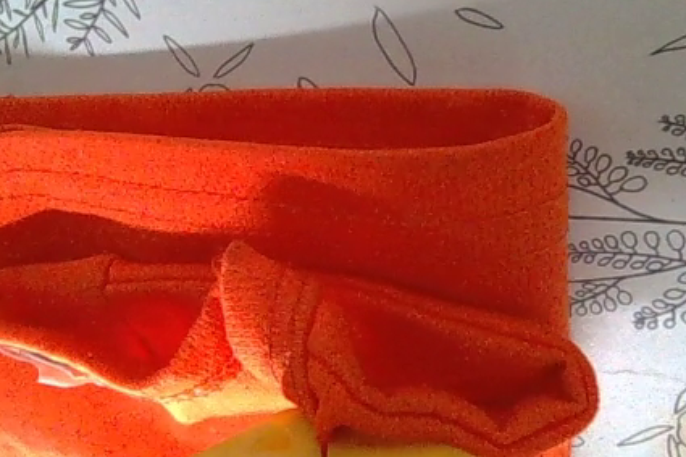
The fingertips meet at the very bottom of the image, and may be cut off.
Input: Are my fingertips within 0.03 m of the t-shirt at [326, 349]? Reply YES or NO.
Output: YES
